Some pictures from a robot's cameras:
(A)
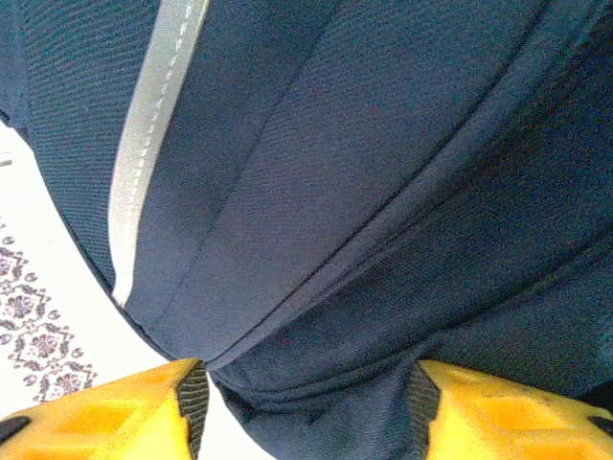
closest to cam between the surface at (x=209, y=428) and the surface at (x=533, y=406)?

the surface at (x=533, y=406)

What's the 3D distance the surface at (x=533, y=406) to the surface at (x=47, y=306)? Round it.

about 0.59 m

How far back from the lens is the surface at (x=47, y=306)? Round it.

about 0.50 m

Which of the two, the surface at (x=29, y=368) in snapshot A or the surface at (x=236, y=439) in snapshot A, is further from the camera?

the surface at (x=29, y=368) in snapshot A

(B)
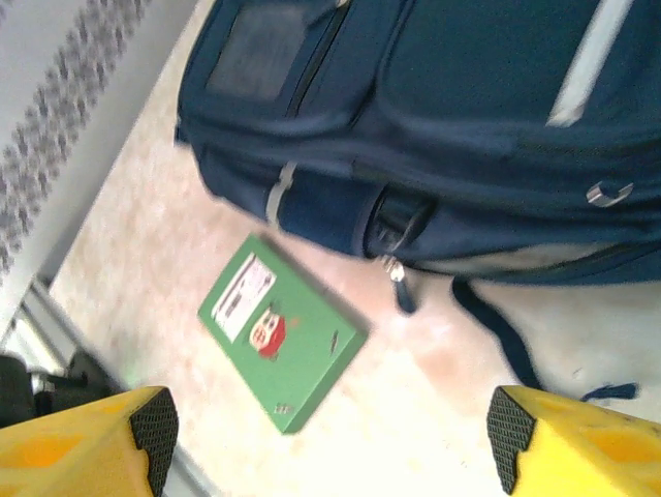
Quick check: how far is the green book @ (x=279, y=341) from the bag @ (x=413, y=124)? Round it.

about 0.18 m

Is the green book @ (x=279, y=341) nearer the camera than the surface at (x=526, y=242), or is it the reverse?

the surface at (x=526, y=242)

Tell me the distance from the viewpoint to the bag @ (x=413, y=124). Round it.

about 0.22 m

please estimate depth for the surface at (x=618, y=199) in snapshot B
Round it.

about 0.18 m

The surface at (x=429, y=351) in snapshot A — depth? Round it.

about 0.08 m

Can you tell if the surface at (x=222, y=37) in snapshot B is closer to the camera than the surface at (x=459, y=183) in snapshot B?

no

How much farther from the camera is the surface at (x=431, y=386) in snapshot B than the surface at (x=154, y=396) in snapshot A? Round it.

0.18 m

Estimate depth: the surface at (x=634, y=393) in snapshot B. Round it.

about 0.20 m

